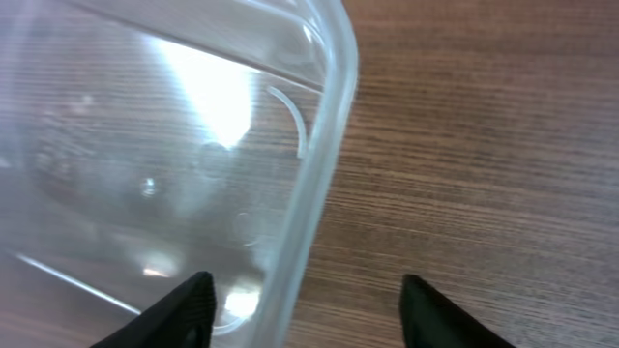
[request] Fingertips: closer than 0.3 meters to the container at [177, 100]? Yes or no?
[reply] yes
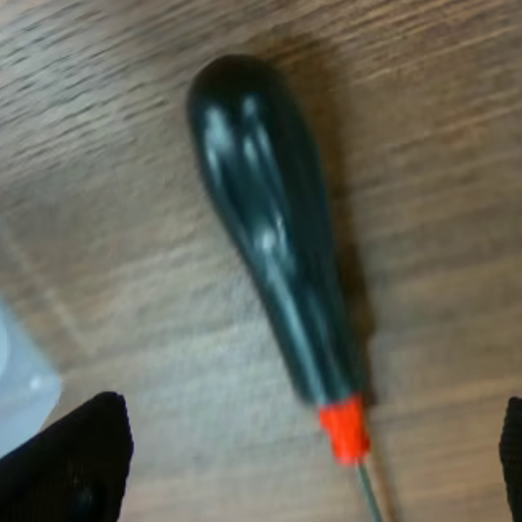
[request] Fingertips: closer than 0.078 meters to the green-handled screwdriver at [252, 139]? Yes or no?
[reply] yes
